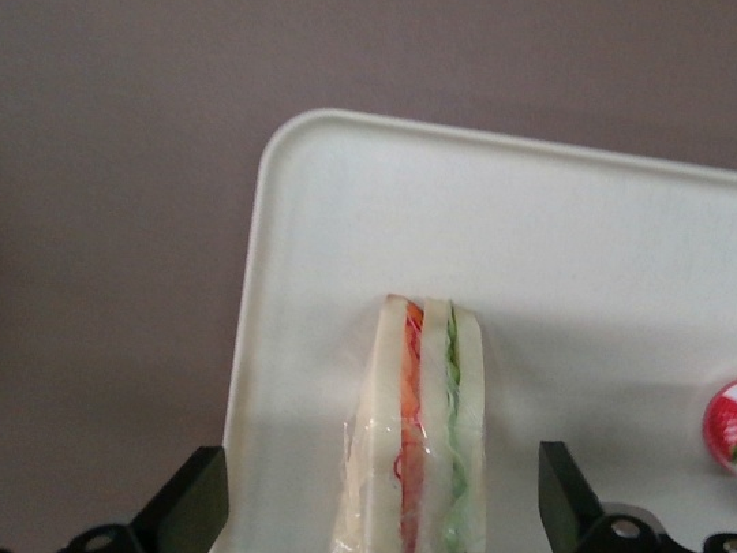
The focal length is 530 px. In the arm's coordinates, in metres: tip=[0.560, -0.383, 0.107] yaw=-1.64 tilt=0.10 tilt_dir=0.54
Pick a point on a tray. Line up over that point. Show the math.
Tray: at (593, 265)
Where the gripper would land: (392, 384)
Offset right in the picture: about 0.090 m
Offset up in the picture: about 0.040 m
Picture right, in the arm's axes = (cos(yaw), sin(yaw)) = (cos(-1.64), sin(-1.64)) = (-0.069, -0.998)
Picture up, in the arm's axes = (-sin(yaw), cos(yaw)) = (0.998, -0.069)
Move = offset right * picture right + offset up * picture up = 0.090 * (-0.069, -0.998) + 0.040 * (0.998, -0.069) = (0.034, -0.093) m
Target = tip + move = (0.560, -0.383) + (0.034, -0.093) = (0.594, -0.476) m
Length of the move = sqrt(0.034^2 + (-0.093)^2) = 0.099 m
Lined up before the move (within 0.02 m)? 0.099 >= 0.02, so no
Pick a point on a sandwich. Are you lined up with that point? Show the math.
Sandwich: at (418, 456)
Where the gripper would land: (392, 384)
Offset right in the picture: about 0.010 m
Offset up in the picture: about -0.022 m
Picture right, in the arm's axes = (cos(yaw), sin(yaw)) = (cos(-1.64), sin(-1.64)) = (-0.069, -0.998)
Picture up, in the arm's axes = (-sin(yaw), cos(yaw)) = (0.998, -0.069)
Move = offset right * picture right + offset up * picture up = 0.010 * (-0.069, -0.998) + (-0.022) * (0.998, -0.069) = (-0.023, -0.008) m
Target = tip + move = (0.560, -0.383) + (-0.023, -0.008) = (0.537, -0.391) m
Length of the move = sqrt((-0.023)^2 + (-0.008)^2) = 0.024 m
Lined up (within 0.02 m)? 0.024 >= 0.02, so no
